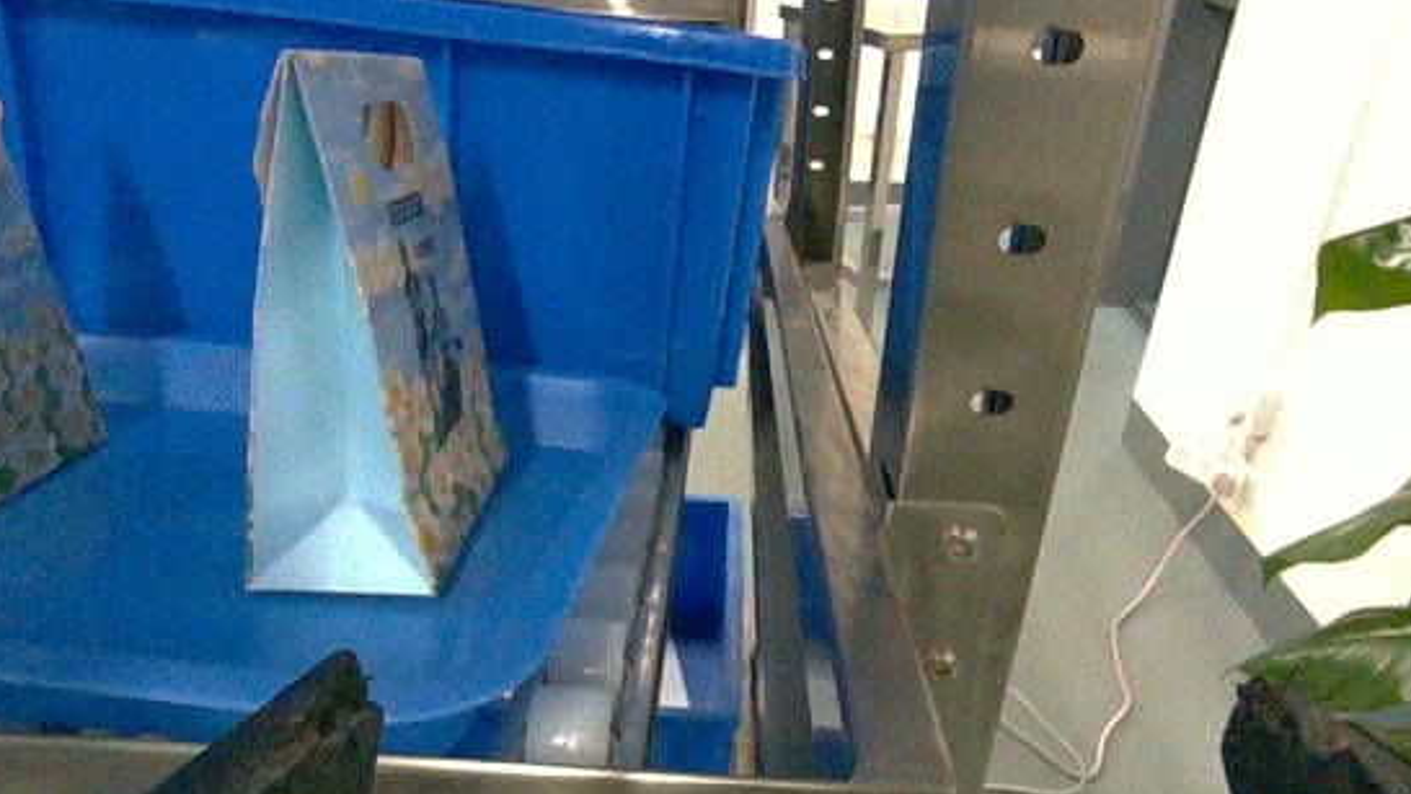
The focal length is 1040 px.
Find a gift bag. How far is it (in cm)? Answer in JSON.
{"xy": [373, 425], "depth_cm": 29.9}
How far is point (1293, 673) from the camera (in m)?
0.926
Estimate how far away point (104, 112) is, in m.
0.437
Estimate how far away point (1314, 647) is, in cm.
92.4
